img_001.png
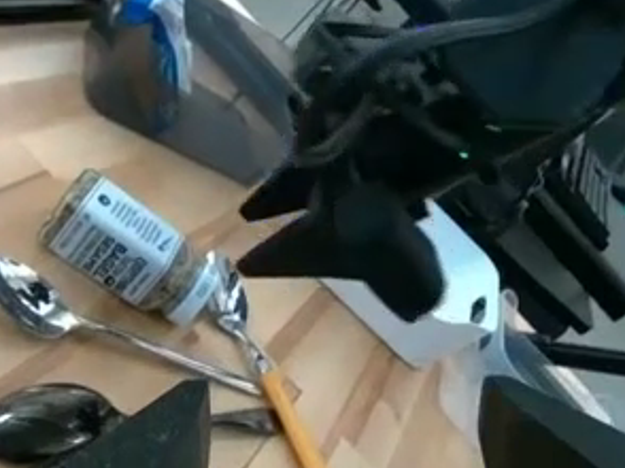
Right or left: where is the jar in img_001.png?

left

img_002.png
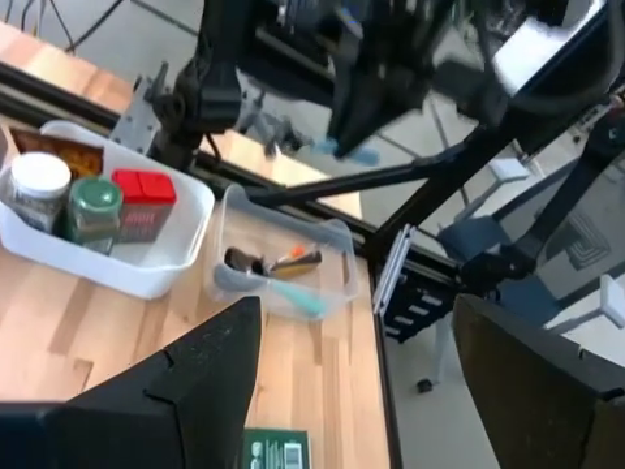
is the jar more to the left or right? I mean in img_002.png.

left

